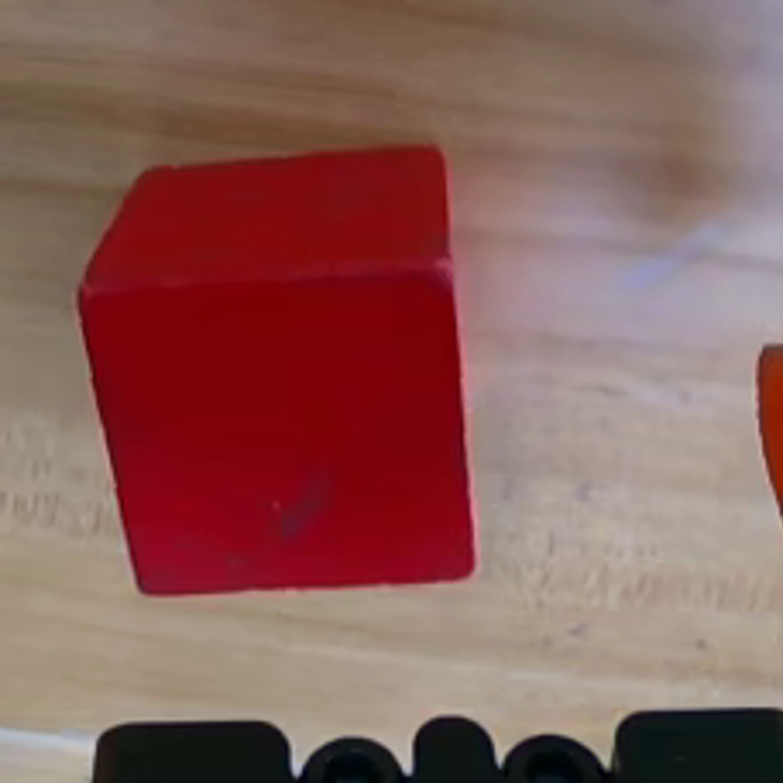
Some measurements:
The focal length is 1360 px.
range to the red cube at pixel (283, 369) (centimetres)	14.4
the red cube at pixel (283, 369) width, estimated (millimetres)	40
